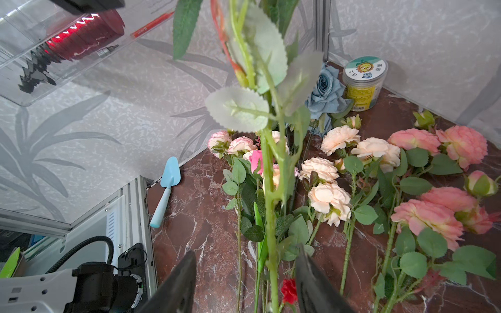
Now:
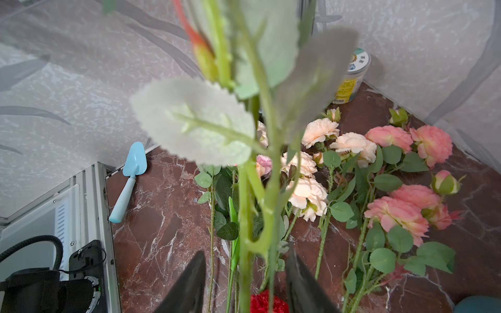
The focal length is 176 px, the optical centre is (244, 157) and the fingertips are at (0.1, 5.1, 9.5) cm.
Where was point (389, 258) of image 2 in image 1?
[420, 262]
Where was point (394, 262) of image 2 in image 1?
[426, 266]
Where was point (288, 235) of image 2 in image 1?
[312, 240]
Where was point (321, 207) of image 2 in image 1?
[345, 211]
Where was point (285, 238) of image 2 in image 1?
[309, 242]
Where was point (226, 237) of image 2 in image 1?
[252, 238]
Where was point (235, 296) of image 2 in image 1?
[262, 297]
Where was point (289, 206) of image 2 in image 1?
[312, 212]
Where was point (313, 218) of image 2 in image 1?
[337, 222]
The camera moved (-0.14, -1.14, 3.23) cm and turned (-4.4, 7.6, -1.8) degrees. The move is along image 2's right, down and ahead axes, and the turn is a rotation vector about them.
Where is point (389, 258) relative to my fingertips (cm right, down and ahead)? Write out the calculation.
In image 1: (420, 262)
Lens distortion: small
With the camera's turn undone = (420, 262) rotated by (4.4, -7.6, 1.8) degrees = (371, 239)
Parallax in y = 239 - 258 = -19 px
Pixels from centre = 239 - 157 = 82 px
Depth = (focal length · move down - pixels from centre · move ahead) / parallax = (176 · (-1.14) - 82 · 3.23) / (-19) = (-200.64 - 264.86) / (-19) = -465.5 / (-19) = 24.5 cm
Right of the camera ≈ 20.3 cm
Down from the camera ≈ 13.0 cm
From the fingertips = (right, down, depth) - fingertips = (20.3, 13.0, 24.5) - (0.1, 5.1, 9.5) = (20.2, 7.9, 15.0) cm
Would closing now pinch that exact spot? no
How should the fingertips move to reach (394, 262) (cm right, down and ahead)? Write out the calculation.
In image 1: (426, 266)
Lens distortion: small
With the camera's turn undone = (426, 266) rotated by (4.4, -7.6, 1.8) degrees = (375, 242)
Parallax in y = 242 - 262 = -20 px
Pixels from centre = 242 - 157 = 85 px
Depth = (focal length · move down - pixels from centre · move ahead) / parallax = (176 · (-1.14) - 85 · 3.23) / (-20) = (-200.64 - 274.55) / (-20) = -475.19 / (-20) = 23.8 cm
Right of the camera ≈ 20.3 cm
Down from the camera ≈ 13.2 cm
From the fingertips = (right, down, depth) - fingertips = (20.3, 13.2, 23.8) - (0.1, 5.1, 9.5) = (20.2, 8.1, 14.3) cm
Would closing now pinch that exact spot? no
